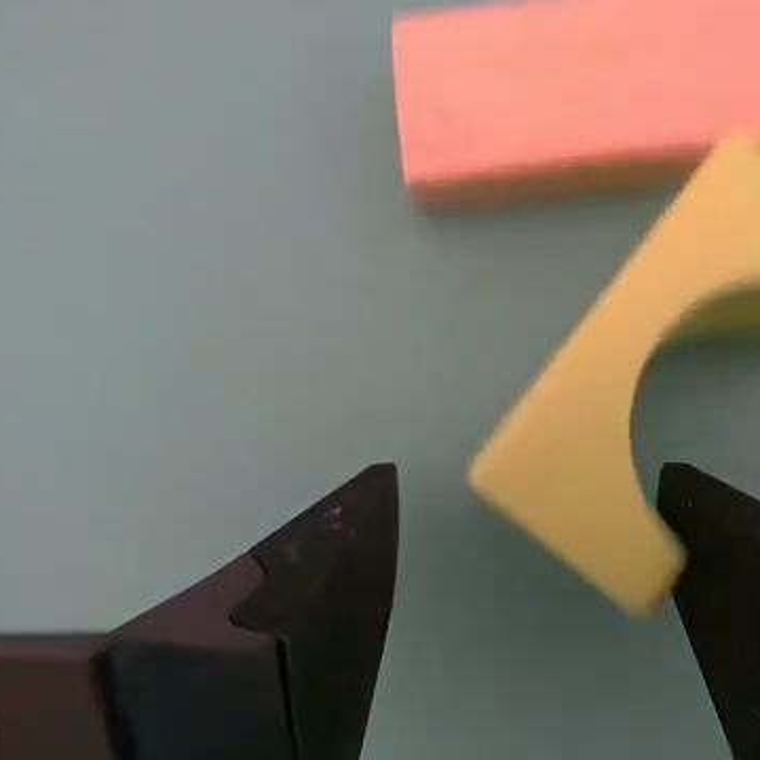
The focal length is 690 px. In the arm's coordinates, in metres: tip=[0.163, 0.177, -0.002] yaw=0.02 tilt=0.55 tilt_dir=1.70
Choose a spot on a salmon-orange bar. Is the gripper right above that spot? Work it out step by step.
Salmon-orange bar: pixel (566, 96)
Where the gripper would land: (529, 506)
Error right in the image ~ 0.007 m
Error up in the image ~ 0.062 m
Image right, in the arm's axes = (cos(yaw), sin(yaw)) = (cos(0.02), sin(0.02)) = (1.000, 0.020)
Image up, in the arm's axes = (-sin(yaw), cos(yaw)) = (-0.020, 1.000)
Move = error right * image right + error up * image up = 0.007 * (1.000, 0.020) + 0.062 * (-0.020, 1.000) = (0.006, 0.062) m
New position = tip + move = (0.163, 0.177) + (0.006, 0.062) = (0.169, 0.239) m
Length of the move = sqrt(0.006**2 + 0.062**2) = 0.062 m
Lined up (within 0.02 m)? 0.062 >= 0.02, so no
